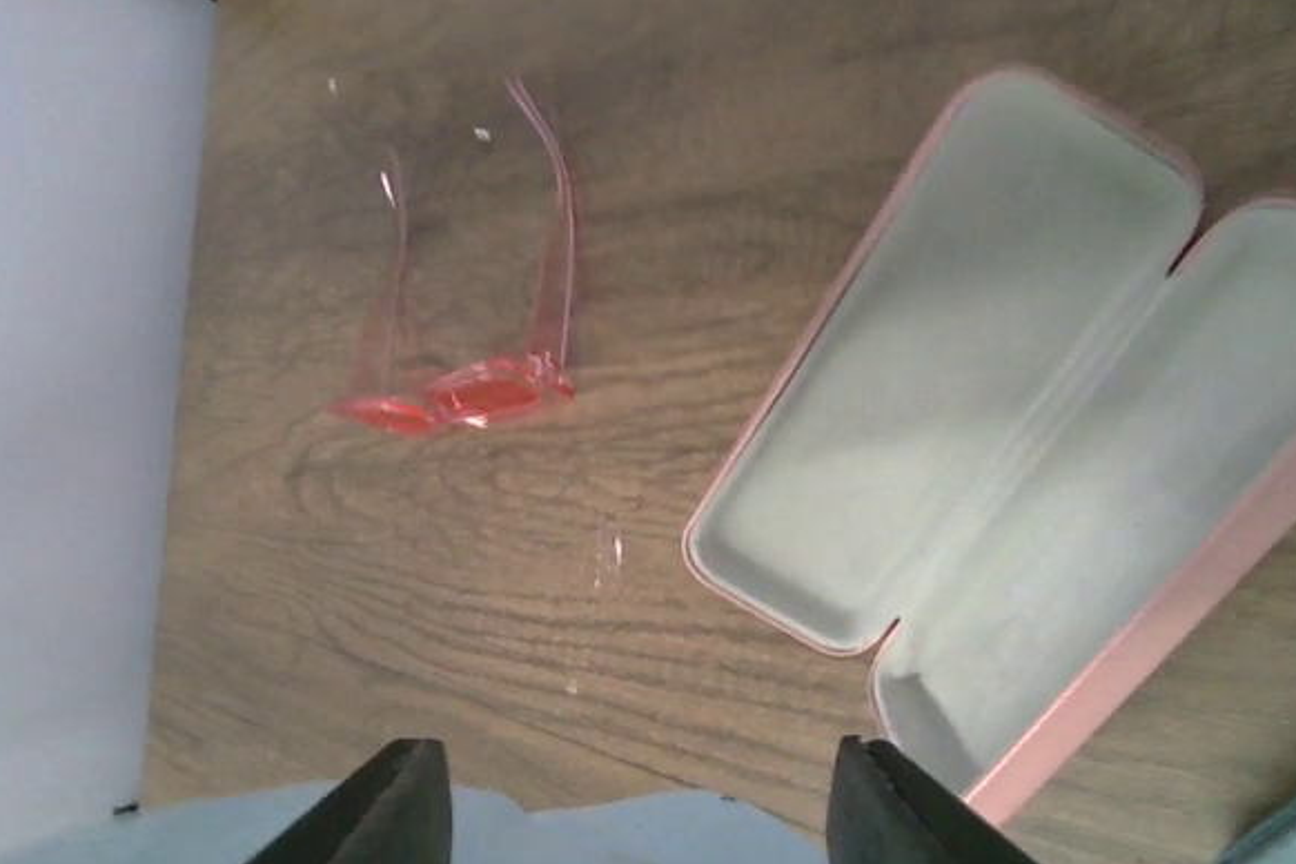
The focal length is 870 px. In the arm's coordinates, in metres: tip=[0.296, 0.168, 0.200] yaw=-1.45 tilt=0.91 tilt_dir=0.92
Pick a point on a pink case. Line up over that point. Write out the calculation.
Pink case: at (1034, 437)
Going straight down, the gripper lands at: (1046, 695)
Offset right in the picture ≈ -0.015 m
Offset up in the picture ≈ 0.067 m
Picture right, in the arm's axes = (cos(yaw), sin(yaw)) = (cos(-1.45), sin(-1.45)) = (0.121, -0.993)
Picture up, in the arm's axes = (-sin(yaw), cos(yaw)) = (0.993, 0.121)
Move = offset right * picture right + offset up * picture up = -0.015 * (0.121, -0.993) + 0.067 * (0.993, 0.121) = (0.065, 0.023) m
Goal = tip + move = (0.296, 0.168) + (0.065, 0.023) = (0.361, 0.191) m
Length of the move = sqrt(0.065^2 + 0.023^2) = 0.069 m
Lined up to begin with (within 0.02 m)? 0.069 >= 0.02, so no
